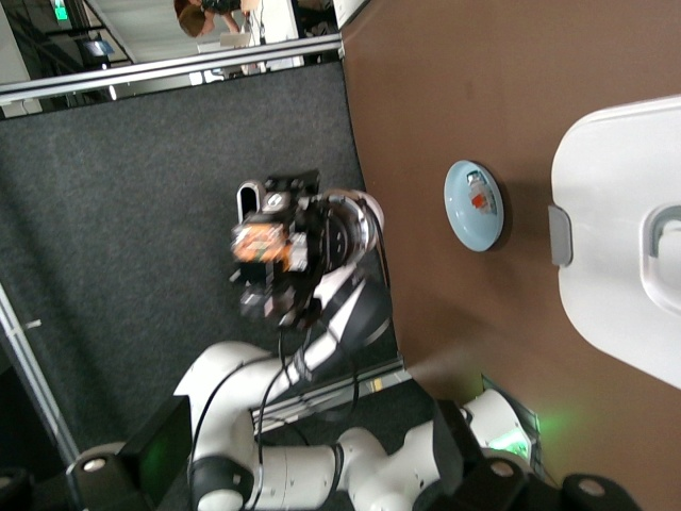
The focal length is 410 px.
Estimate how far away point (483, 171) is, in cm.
75.7
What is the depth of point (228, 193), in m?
1.369
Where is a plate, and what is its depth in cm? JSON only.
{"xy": [474, 204], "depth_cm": 79.8}
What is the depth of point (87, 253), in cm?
131.8
